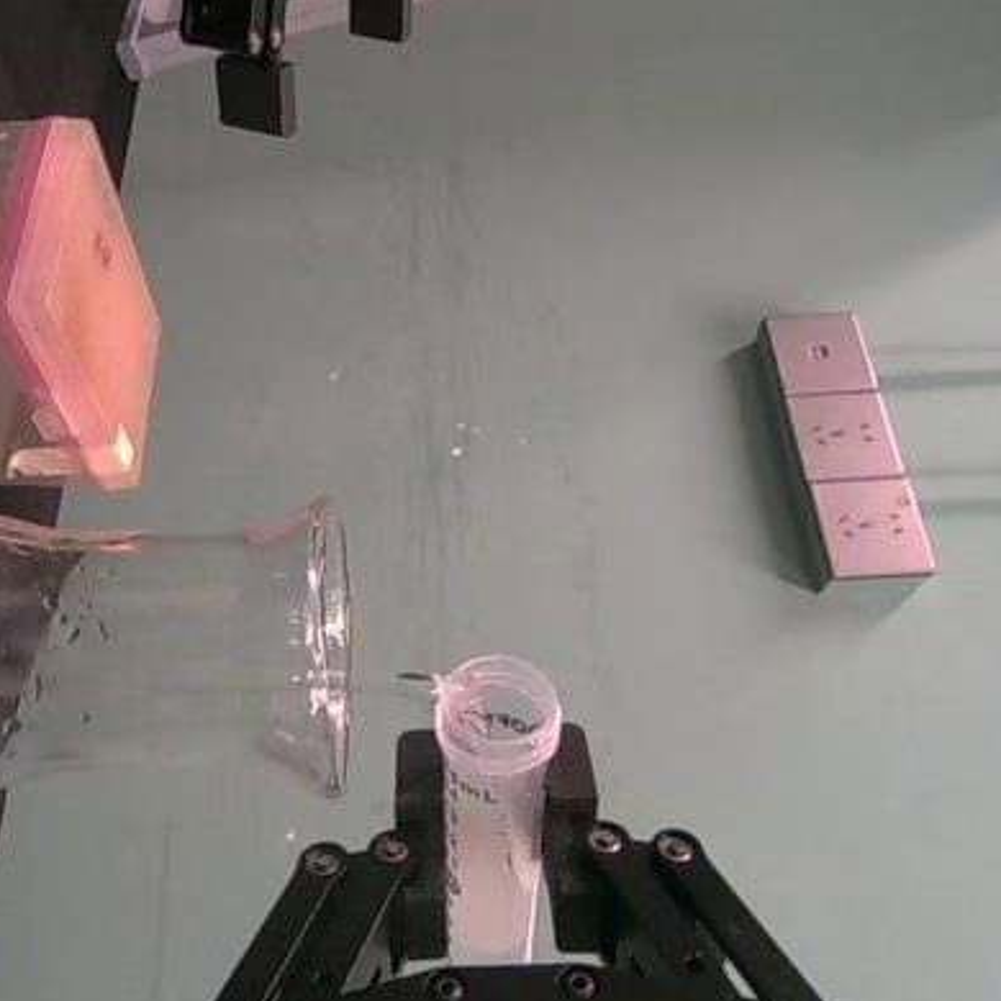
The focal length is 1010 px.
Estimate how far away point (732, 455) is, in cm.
89.2
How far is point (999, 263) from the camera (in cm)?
100.9
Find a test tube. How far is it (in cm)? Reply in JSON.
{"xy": [496, 699], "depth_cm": 14.8}
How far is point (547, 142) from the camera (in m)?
1.08
